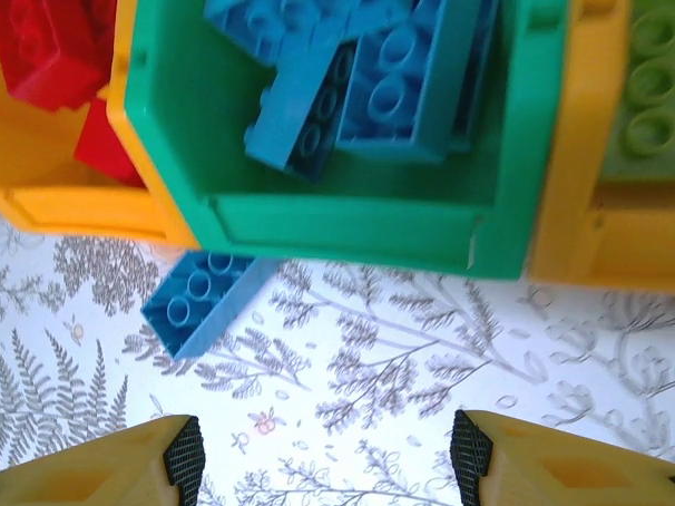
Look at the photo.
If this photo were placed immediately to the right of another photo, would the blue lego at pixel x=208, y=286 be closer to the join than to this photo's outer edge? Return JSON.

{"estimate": "yes"}

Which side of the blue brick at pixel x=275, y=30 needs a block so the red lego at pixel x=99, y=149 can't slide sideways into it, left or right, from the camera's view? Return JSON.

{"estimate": "left"}

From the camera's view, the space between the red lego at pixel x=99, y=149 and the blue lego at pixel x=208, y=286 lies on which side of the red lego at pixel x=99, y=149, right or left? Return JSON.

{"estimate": "right"}

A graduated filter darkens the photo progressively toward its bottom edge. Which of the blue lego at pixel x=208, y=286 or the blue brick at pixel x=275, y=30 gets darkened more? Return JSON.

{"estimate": "the blue lego"}

